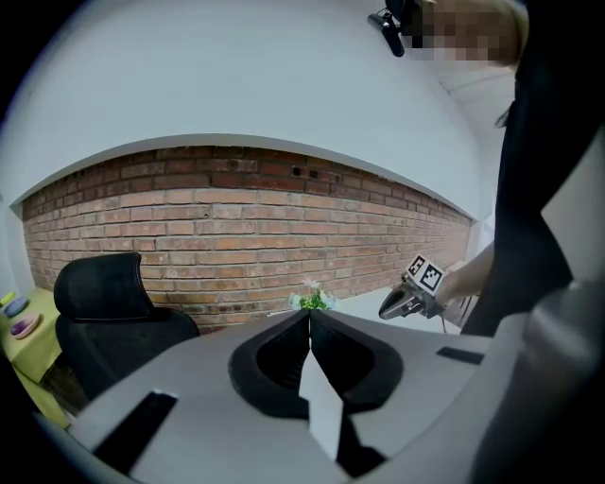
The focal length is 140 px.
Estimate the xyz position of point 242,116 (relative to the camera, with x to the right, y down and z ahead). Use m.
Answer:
(-0.183, -0.365, 0.318)

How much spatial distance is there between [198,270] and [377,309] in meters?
0.879

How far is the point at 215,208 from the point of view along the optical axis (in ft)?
1.553

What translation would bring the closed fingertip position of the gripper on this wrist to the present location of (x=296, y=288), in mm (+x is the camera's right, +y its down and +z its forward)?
(-50, 174, 546)

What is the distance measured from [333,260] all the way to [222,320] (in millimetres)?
608

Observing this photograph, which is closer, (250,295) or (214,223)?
(214,223)

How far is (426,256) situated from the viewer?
107.4 centimetres

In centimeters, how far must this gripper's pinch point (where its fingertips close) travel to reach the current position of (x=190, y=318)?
38.1

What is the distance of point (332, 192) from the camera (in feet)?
2.049

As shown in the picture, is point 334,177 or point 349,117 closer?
point 349,117

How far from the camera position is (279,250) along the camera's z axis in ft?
1.939

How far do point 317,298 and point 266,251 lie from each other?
0.274 metres

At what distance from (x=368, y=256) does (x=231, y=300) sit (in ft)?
2.438

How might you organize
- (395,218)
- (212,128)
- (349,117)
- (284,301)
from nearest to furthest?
(212,128) < (349,117) < (284,301) < (395,218)

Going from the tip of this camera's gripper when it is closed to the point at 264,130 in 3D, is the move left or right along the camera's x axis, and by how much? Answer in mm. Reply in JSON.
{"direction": "left", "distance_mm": 129}

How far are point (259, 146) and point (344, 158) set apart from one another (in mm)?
315

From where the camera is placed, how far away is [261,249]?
0.564 m

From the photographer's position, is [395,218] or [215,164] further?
[395,218]

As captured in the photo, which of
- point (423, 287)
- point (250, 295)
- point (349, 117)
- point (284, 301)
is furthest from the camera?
point (284, 301)

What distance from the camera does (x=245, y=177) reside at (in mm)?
489

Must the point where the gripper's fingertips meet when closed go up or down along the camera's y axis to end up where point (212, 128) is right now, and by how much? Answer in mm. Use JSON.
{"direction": "up", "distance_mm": 374}

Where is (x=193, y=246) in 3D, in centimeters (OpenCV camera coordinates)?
(-43.0, 2.0, 46.6)

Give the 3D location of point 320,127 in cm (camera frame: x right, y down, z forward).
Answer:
(5.3, -38.4, 40.2)

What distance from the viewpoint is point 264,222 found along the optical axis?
21.59 inches

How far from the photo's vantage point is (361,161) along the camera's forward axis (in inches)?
19.50

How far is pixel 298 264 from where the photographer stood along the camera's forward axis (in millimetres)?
635

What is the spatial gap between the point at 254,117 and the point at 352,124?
35.3cm
